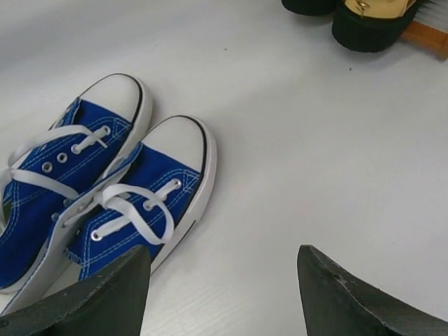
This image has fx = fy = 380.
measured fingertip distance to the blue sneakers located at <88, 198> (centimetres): 19.8
